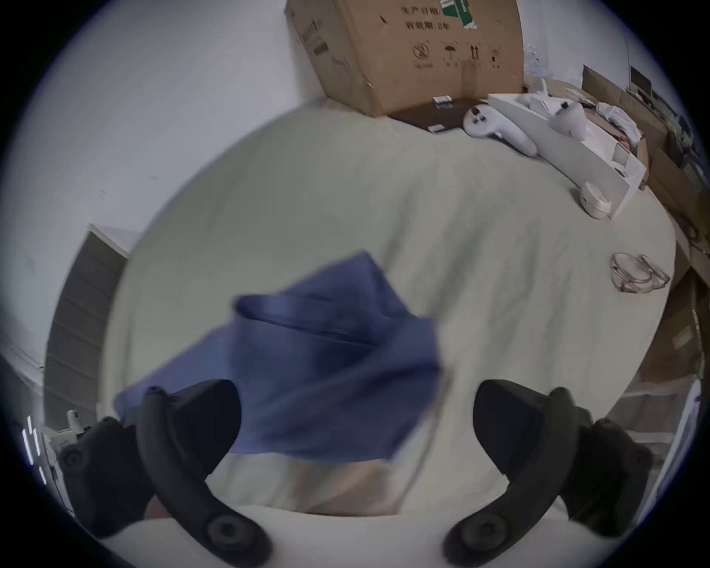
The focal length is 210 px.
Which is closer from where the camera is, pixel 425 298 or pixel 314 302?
pixel 425 298

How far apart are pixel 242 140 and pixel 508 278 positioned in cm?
105.7

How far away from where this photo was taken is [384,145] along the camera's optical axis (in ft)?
0.966

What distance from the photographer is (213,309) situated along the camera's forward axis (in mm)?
239

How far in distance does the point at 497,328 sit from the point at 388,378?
0.094 m

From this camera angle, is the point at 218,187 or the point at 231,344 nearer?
the point at 231,344

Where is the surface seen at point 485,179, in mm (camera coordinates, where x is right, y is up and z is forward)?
(162, 130, 206)

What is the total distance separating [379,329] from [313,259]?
0.346 ft

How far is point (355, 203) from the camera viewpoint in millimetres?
242

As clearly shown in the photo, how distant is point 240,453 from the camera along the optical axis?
14.9 centimetres

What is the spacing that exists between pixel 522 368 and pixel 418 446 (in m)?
0.098

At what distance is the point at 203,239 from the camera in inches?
13.24

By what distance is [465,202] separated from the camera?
0.653ft

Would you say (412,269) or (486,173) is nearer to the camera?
(412,269)

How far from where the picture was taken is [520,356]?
122mm

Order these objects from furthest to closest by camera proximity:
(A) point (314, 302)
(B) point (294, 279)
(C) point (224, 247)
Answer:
(C) point (224, 247) → (B) point (294, 279) → (A) point (314, 302)

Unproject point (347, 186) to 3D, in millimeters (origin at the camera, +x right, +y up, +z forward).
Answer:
(-10, 131, 263)

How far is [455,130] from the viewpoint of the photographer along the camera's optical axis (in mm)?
274

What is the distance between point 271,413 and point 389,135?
43.3 cm

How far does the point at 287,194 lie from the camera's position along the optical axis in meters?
0.300

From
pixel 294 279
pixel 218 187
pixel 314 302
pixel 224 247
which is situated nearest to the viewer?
pixel 314 302

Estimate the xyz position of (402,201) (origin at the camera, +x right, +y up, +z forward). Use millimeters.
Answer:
(54, 94, 223)

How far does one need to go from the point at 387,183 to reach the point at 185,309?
35.3 cm
